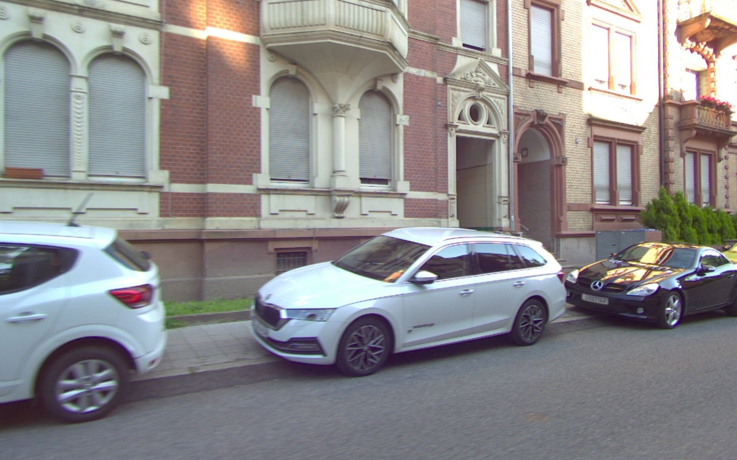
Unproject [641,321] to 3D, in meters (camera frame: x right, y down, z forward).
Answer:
(4.55, 1.46, 7.88)

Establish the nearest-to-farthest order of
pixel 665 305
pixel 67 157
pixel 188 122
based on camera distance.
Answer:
pixel 665 305 → pixel 67 157 → pixel 188 122

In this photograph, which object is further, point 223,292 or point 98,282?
point 223,292

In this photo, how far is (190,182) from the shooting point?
9.02 meters

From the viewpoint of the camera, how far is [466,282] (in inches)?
231

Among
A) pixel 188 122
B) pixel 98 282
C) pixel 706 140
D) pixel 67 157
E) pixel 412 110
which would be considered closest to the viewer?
pixel 98 282

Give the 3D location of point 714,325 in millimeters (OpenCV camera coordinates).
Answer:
(5444, 1438, 7440)

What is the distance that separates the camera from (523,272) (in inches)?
254

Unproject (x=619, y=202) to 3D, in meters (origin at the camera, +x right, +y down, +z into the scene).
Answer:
(8.57, -0.92, 16.01)

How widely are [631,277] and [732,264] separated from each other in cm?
307

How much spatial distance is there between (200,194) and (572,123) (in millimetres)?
11659

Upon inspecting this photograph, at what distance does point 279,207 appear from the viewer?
9.70 meters

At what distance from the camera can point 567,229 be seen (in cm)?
1469

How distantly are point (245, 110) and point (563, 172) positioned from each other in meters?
10.1

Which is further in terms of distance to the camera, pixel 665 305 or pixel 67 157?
pixel 67 157

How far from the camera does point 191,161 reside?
903 centimetres

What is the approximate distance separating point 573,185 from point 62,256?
14.4 meters

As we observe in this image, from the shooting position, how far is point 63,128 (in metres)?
8.16

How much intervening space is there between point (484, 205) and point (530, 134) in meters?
3.41

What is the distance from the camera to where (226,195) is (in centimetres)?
913

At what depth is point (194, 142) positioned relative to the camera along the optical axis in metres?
9.07

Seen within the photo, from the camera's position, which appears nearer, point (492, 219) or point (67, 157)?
point (67, 157)

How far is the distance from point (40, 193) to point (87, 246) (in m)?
5.05
